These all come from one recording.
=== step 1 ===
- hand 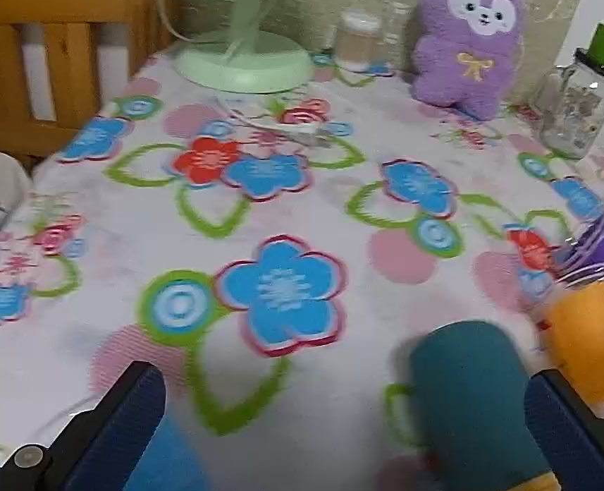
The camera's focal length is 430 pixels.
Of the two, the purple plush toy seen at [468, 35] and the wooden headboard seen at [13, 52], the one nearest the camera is the purple plush toy.
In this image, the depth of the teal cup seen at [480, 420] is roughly 7 in.
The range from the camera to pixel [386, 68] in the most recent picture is 23 in.
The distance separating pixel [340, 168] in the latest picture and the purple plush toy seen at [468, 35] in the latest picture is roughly 10 in.
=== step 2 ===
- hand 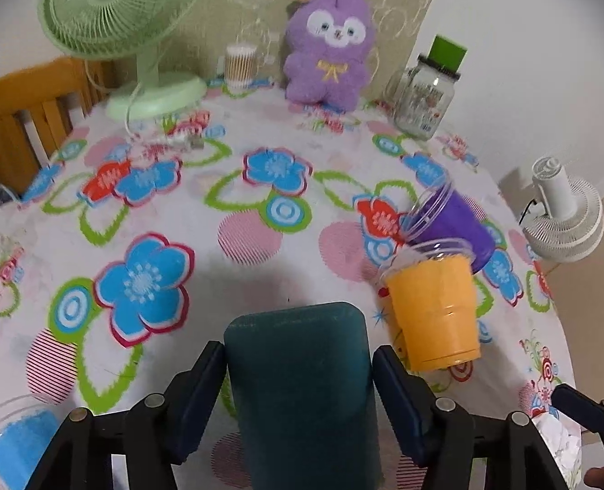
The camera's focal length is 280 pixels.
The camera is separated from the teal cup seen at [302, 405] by 4 in.
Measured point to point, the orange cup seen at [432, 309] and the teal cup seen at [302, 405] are 4 in apart.
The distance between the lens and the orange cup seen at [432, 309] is 6 in.
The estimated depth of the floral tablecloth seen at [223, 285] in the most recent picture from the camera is 8 in.
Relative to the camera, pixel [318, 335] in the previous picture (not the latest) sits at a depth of 10 in.
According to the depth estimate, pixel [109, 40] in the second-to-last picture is 23 in from the camera.
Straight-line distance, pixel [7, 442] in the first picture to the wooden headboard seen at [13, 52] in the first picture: 26 in.
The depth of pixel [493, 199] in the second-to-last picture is 15 in.
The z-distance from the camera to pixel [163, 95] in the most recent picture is 13 in.
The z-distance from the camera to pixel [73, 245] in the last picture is 7 in.
